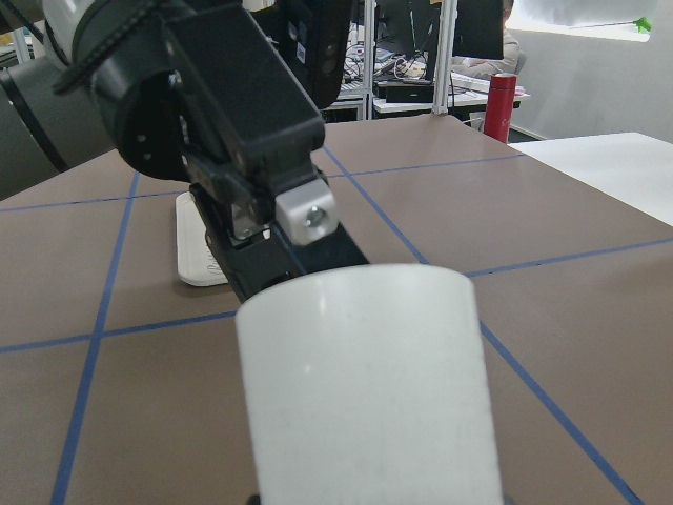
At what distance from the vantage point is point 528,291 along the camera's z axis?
57.7cm

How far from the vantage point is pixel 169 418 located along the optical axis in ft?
1.364

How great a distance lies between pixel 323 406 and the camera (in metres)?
0.101

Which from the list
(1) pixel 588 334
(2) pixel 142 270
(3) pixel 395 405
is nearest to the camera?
(3) pixel 395 405

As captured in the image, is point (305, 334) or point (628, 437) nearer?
point (305, 334)

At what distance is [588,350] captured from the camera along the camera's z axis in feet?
1.588

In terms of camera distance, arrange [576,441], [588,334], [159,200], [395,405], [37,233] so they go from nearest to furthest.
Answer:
[395,405] → [576,441] → [588,334] → [37,233] → [159,200]

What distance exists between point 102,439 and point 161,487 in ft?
0.250

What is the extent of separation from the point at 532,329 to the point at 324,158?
2.104 feet

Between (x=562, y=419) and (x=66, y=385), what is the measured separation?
443 millimetres

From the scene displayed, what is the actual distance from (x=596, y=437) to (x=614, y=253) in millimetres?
347

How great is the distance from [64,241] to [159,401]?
39.6 centimetres

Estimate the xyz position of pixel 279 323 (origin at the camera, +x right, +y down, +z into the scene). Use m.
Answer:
(-0.013, 0.016, 0.109)

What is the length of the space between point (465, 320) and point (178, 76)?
0.151m

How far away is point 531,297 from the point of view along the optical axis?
568mm

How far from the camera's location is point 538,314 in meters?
0.538

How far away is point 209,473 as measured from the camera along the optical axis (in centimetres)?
36.8

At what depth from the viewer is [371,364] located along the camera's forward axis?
102mm

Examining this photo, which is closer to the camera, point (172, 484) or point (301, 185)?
point (301, 185)

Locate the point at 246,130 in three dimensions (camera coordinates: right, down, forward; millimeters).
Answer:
(-32, -42, 169)

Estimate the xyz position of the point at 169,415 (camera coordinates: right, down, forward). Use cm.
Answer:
(-14.5, 14.2, 41.9)

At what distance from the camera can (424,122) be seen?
130.2 cm

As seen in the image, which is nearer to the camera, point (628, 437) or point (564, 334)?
point (628, 437)
